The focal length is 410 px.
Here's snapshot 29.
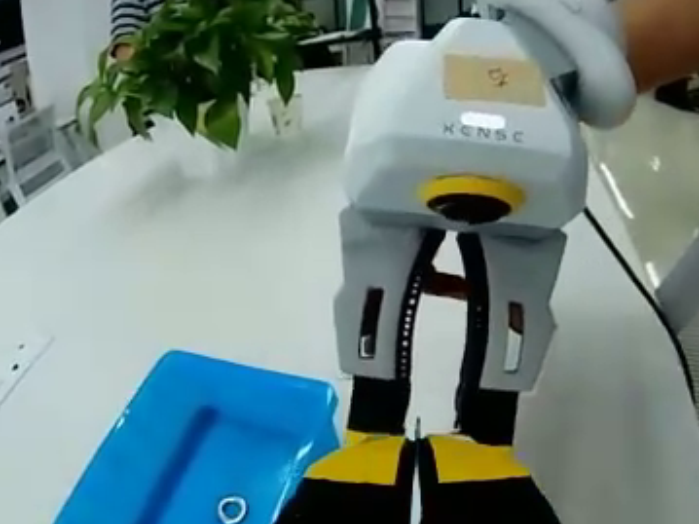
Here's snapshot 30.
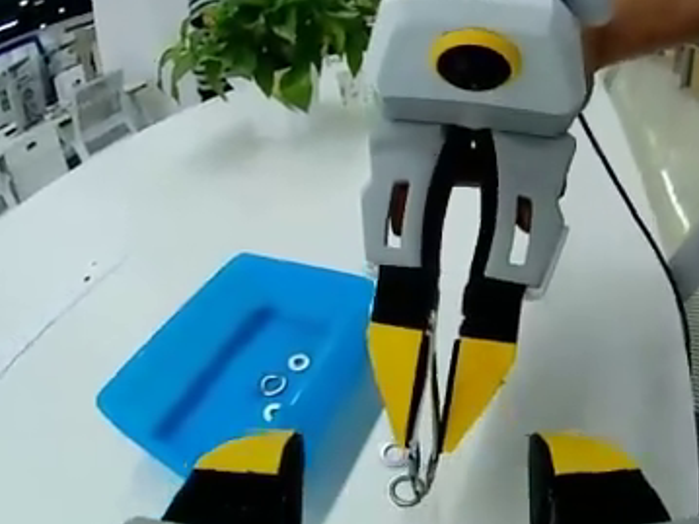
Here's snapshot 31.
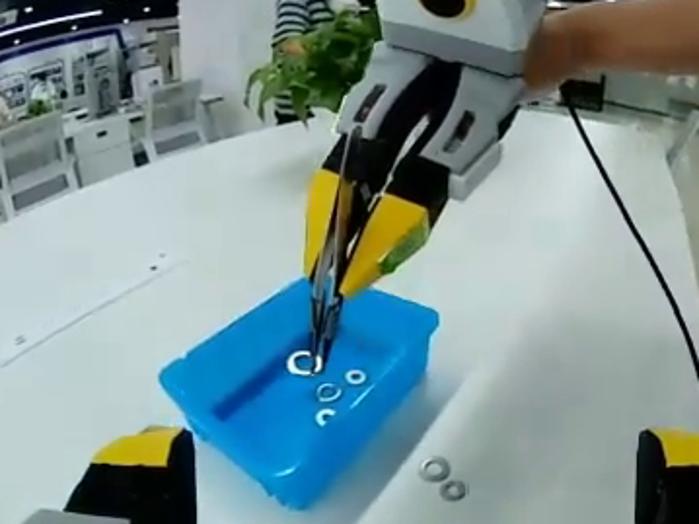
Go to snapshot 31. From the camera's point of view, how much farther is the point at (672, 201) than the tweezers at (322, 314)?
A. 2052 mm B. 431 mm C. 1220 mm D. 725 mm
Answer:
B
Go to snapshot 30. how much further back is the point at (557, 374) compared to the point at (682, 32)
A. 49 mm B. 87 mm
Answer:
B
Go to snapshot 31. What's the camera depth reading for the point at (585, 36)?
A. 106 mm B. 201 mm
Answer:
B
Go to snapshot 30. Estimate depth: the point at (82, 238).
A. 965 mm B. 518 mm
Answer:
B
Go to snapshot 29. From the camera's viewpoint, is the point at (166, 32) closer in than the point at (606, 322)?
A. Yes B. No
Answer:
B
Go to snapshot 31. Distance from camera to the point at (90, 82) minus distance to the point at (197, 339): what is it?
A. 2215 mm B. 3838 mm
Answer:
A
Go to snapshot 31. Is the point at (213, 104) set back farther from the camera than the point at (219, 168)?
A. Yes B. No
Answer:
A
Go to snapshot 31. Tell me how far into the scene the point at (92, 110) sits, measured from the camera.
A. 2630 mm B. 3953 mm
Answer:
A
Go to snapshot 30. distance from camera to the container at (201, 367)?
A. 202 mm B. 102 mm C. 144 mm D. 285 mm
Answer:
D
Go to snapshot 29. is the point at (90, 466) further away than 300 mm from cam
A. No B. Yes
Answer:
A
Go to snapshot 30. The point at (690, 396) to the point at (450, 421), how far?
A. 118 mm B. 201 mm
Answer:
B
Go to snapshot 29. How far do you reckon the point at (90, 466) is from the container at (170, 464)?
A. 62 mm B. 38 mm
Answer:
A
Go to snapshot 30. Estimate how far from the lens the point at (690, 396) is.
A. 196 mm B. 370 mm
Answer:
A
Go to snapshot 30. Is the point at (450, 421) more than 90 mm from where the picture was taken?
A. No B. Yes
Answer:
B
